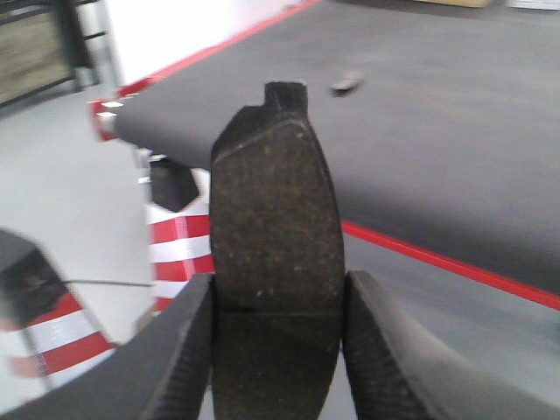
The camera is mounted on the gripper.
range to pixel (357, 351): 0.103 meters
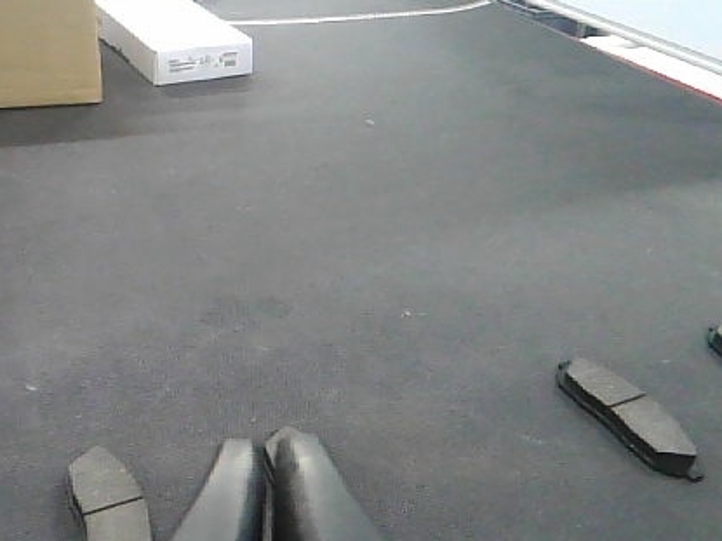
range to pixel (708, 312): 0.686 meters
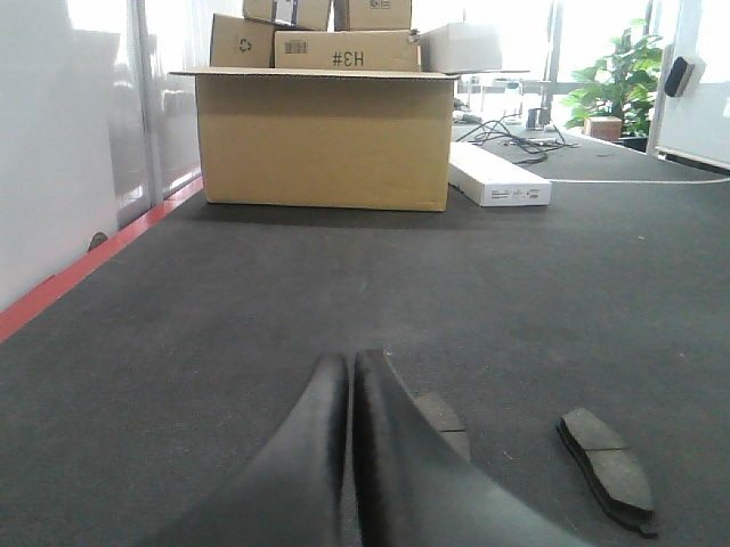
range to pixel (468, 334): 0.566 meters
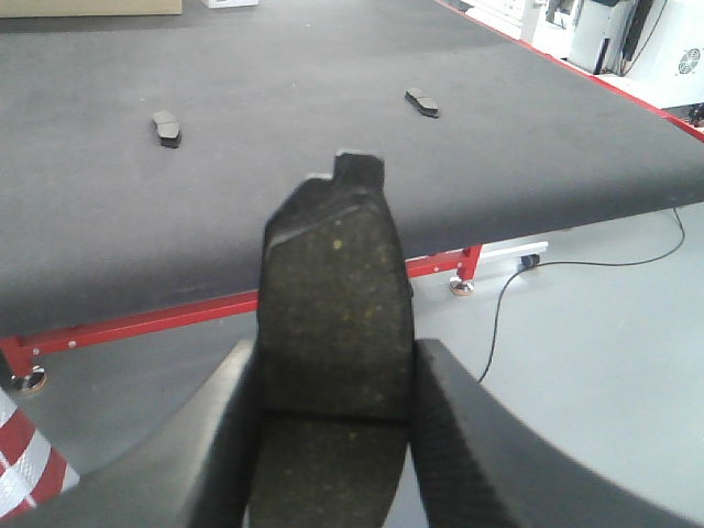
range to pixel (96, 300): 0.612 meters
